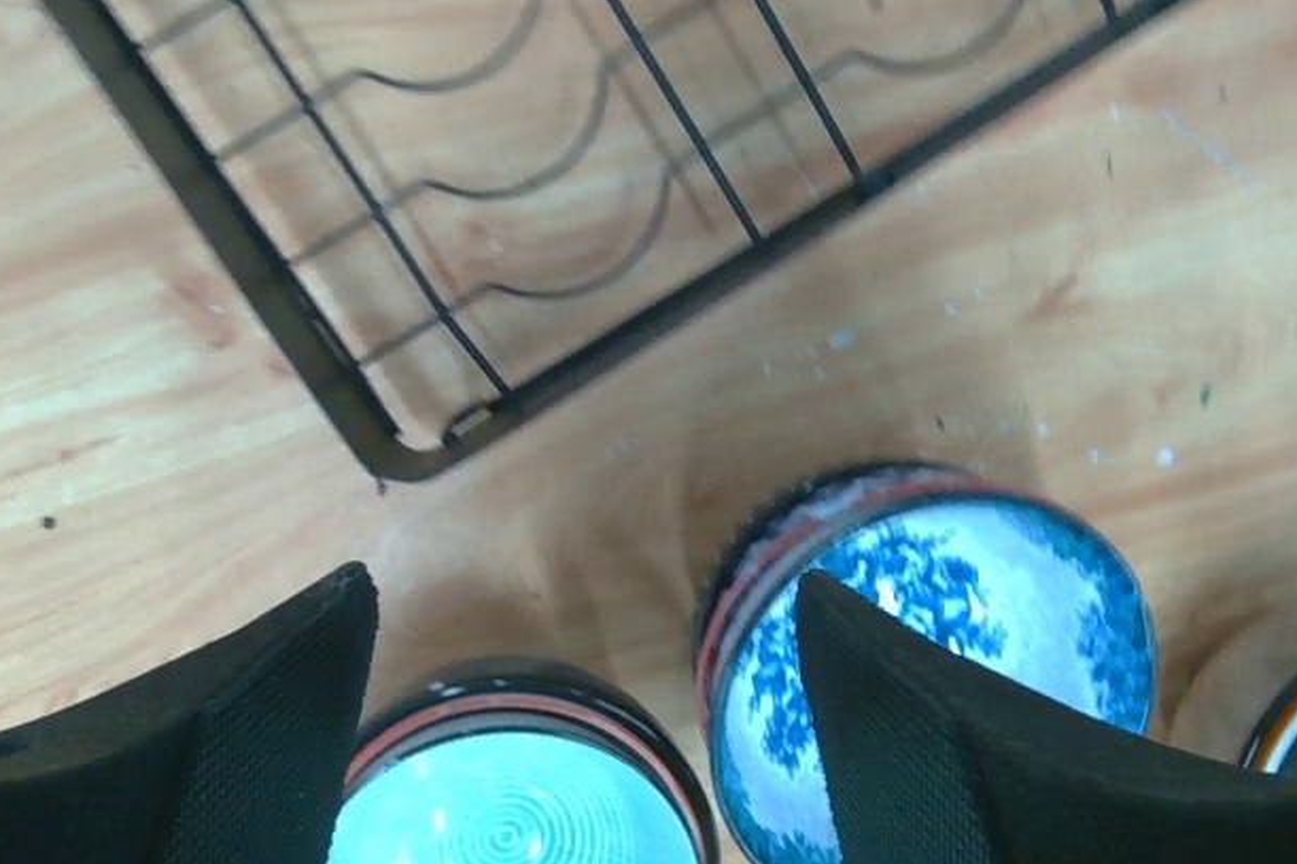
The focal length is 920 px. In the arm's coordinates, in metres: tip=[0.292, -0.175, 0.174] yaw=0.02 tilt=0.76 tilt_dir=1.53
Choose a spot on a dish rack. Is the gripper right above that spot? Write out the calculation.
Dish rack: pixel (487, 183)
Where the gripper would land: (563, 465)
Gap right in the image ≈ -0.026 m
Gap up in the image ≈ 0.091 m
Image right, in the arm's axes = (cos(yaw), sin(yaw)) = (cos(0.02), sin(0.02)) = (1.000, 0.020)
Image up, in the arm's axes = (-sin(yaw), cos(yaw)) = (-0.020, 1.000)
Move = gap right × image right + gap up × image up = -0.026 × (1.000, 0.020) + 0.091 × (-0.020, 1.000) = (-0.028, 0.090) m
Target = tip + move = (0.292, -0.175) + (-0.028, 0.090) = (0.264, -0.085) m
Length of the move = √((-0.028)² + 0.090²) = 0.094 m
Lined up (within 0.02 m)? 0.094 ≥ 0.02, so no
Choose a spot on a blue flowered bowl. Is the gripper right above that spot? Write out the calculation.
Blue flowered bowl: pixel (979, 563)
Where the gripper would land: (563, 465)
Gap right in the image ≈ 0.116 m
Gap up in the image ≈ -0.019 m
Image right, in the arm's axes = (cos(yaw), sin(yaw)) = (cos(0.02), sin(0.02)) = (1.000, 0.020)
Image up, in the arm's axes = (-sin(yaw), cos(yaw)) = (-0.020, 1.000)
Move = gap right × image right + gap up × image up = 0.116 × (1.000, 0.020) + (-0.019) × (-0.020, 1.000) = (0.116, -0.017) m
Target = tip + move = (0.292, -0.175) + (0.116, -0.017) = (0.408, -0.192) m
Length of the move = √(0.116² + (-0.017)²) = 0.117 m
Lined up (within 0.02 m)? 0.117 ≥ 0.02, so no
